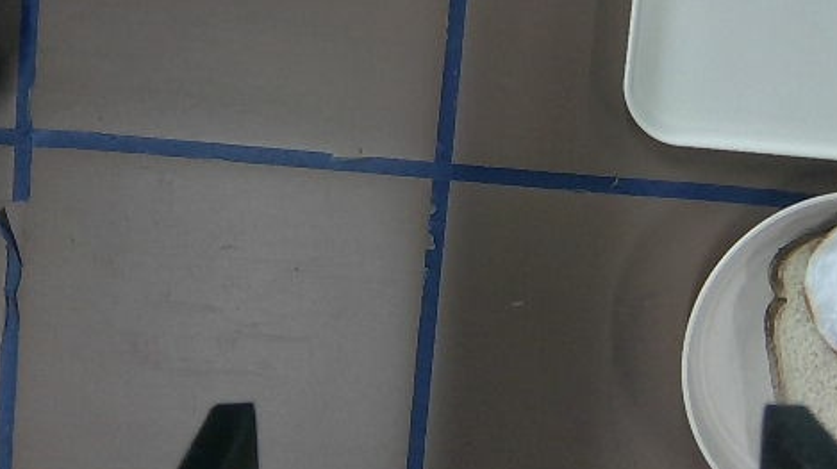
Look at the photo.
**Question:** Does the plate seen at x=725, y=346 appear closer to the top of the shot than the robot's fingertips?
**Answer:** Yes.

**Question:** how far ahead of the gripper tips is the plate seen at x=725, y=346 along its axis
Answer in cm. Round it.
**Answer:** Looks like 31 centimetres.

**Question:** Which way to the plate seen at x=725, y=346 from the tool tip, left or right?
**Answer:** Right!

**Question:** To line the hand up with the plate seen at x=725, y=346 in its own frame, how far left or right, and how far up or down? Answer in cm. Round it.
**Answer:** It's 15 centimetres to the right and 10 centimetres down.

